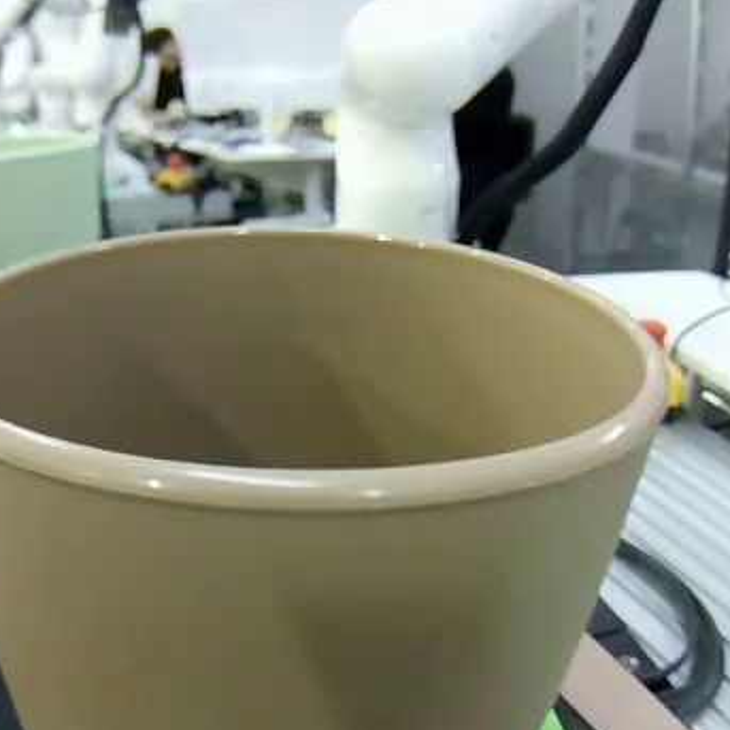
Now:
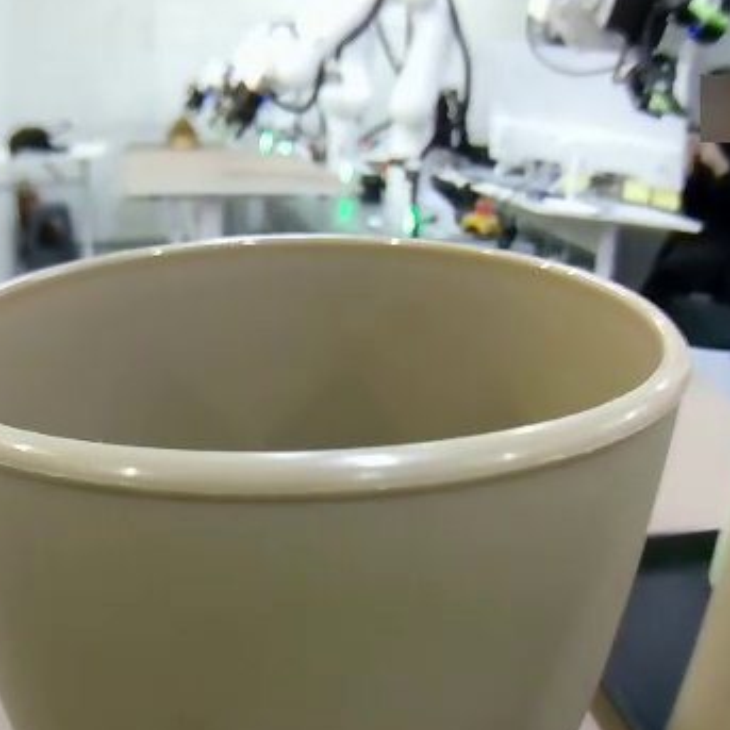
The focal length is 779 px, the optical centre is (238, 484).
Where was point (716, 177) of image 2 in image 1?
hidden
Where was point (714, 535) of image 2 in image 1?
out of view
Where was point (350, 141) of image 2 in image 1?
[60, 115]
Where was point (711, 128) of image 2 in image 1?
hidden
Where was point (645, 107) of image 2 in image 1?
[112, 27]
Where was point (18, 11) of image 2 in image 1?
out of view
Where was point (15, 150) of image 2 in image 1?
out of view
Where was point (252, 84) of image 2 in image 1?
out of view
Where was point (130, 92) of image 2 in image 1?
out of view
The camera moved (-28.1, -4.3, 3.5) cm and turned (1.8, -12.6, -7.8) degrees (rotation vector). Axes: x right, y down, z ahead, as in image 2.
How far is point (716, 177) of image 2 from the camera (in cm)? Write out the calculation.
Same point in image 1: hidden, so can't triangulate
Estimated depth ≈ 223.9 cm
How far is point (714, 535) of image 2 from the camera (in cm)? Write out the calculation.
Same point in image 1: out of view, so can't triangulate
Estimated depth ≈ 35.4 cm
